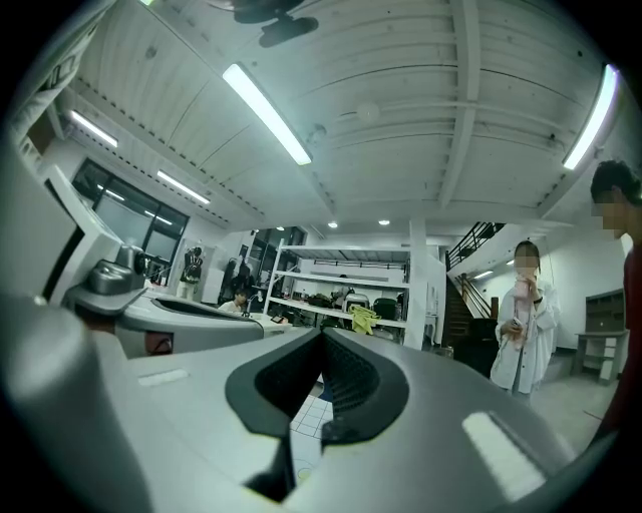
### Tell me how far into the scene pixel (420, 332) sits, measured from the camera.
a) 5 ft
b) 3 ft
c) 1 ft
a)

### Tell me how far into the scene pixel (385, 333) sits, measured from the camera.
a) 11 ft
b) 23 ft
c) 5 ft
c)

### Tell me how far into the scene pixel (300, 212) sits, measured from the camera.
a) 10 ft
b) 18 ft
a)

### Tell me how far into the scene pixel (410, 136) sits, measured from the camera. Round it.
4 ft

### Tell me how far into the scene pixel (265, 202) sits, measured from the camera.
a) 10 ft
b) 6 ft
a)

### Tell me how far into the scene pixel (393, 158) sits, measured from the camera.
a) 9 ft
b) 5 ft
b)

